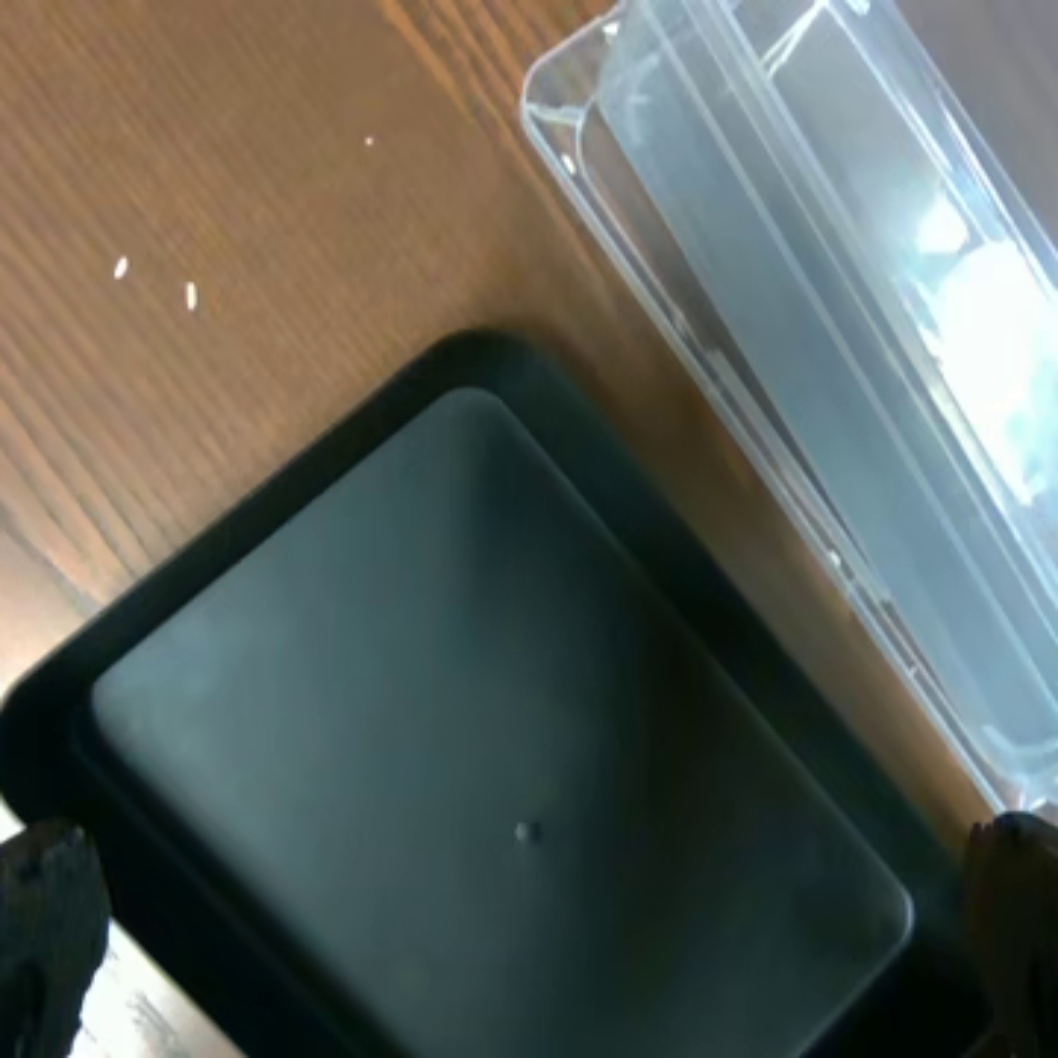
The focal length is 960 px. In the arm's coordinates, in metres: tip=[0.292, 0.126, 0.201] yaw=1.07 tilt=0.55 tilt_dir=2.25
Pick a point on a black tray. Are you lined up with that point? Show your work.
Black tray: at (454, 765)
Going straight down, the gripper lands at: (374, 673)
Gap right in the image ≈ 0.025 m
Gap up in the image ≈ -0.029 m
Image right, in the arm's axes = (cos(yaw), sin(yaw)) = (cos(1.07), sin(1.07)) = (0.480, 0.877)
Image up, in the arm's axes = (-sin(yaw), cos(yaw)) = (-0.877, 0.480)
Move = gap right * image right + gap up * image up = 0.025 * (0.480, 0.877) + (-0.029) * (-0.877, 0.480) = (0.037, 0.008) m
Goal = tip + move = (0.292, 0.126) + (0.037, 0.008) = (0.329, 0.134) m
Distance to move = sqrt(0.037^2 + 0.008^2) = 0.038 m
Lined up (within 0.02 m)? 0.038 >= 0.02, so no
